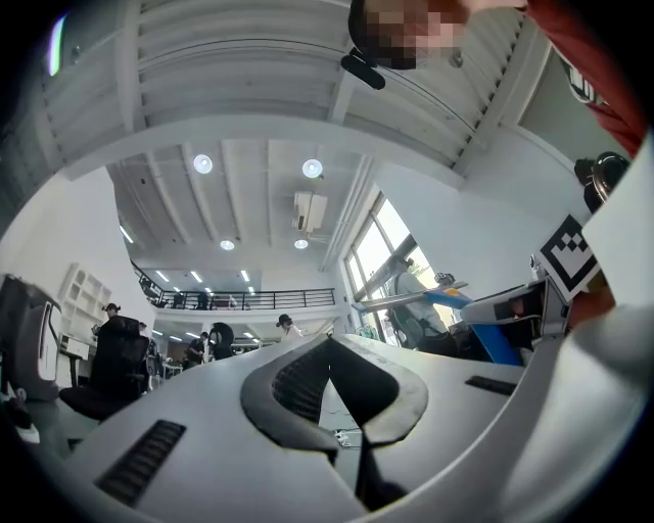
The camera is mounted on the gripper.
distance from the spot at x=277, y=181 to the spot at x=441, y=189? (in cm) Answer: 502.6 cm
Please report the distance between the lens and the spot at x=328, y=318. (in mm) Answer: 6506 mm
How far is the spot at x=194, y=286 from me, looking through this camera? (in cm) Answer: 569.5 cm
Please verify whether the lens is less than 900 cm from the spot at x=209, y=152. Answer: Yes
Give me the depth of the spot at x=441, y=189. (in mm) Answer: 2163 mm
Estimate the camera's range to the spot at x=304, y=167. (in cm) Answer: 391.1 cm
